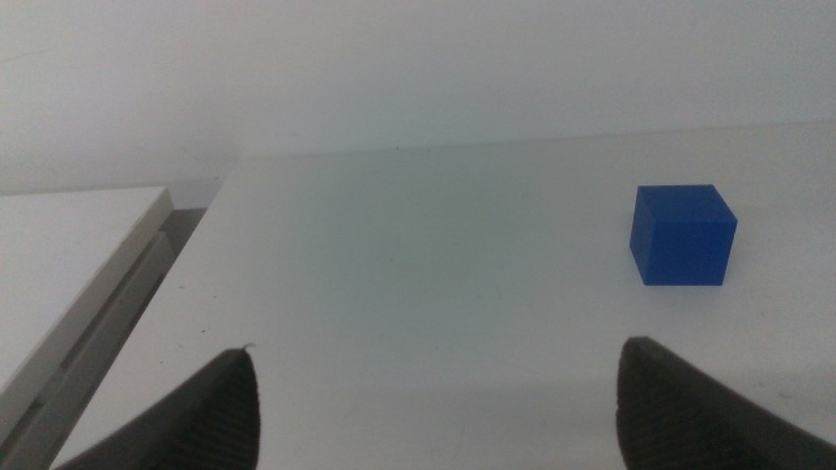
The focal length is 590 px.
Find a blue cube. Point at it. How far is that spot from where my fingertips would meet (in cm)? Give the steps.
Where the fingertips would meet: pixel (443, 380), depth ~ 11.9 cm
Blue cube: pixel (683, 217), depth ~ 38.4 cm
Ahead = object depth - fingertip depth = 38.4 - 11.9 = 26.5 cm
Right of the fingertips ~ 16.4 cm
Down from the fingertips ~ -4.2 cm
Distance = sqrt(ahead**2 + right**2 + down**2) = sqrt(26.5**2 + 16.4**2 + (-4.2)**2) = 31.4 cm
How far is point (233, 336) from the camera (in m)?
0.400
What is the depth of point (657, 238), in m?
0.389
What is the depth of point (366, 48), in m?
0.583
